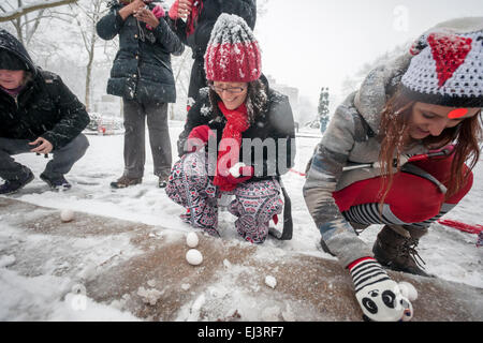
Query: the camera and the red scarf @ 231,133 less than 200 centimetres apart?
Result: Yes
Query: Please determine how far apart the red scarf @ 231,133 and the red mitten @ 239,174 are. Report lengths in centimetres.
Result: 17.4 centimetres
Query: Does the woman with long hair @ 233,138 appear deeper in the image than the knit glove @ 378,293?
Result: Yes
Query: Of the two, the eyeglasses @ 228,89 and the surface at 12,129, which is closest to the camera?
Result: The eyeglasses @ 228,89
